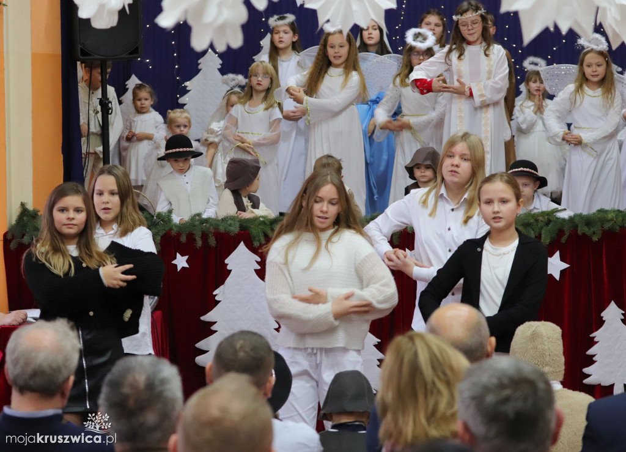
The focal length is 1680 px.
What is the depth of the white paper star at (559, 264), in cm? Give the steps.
Edges: (558, 250), (558, 280)
Physical size: about 19.5 cm
Size in the image = 280 - 250 = 30 px
Distance from the camera = focal length * physical size / size in the image = 1680 * 19.5 / 30 = 1092.0 cm
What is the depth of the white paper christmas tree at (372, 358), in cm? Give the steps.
Edges: (380, 340), (372, 388)
Physical size: about 32.6 cm
Size in the image = sqrt((380 - 372)^2 + (388 - 340)^2) = 49 px
Distance from the camera = focal length * physical size / size in the image = 1680 * 32.6 / 49 = 1117.7 cm
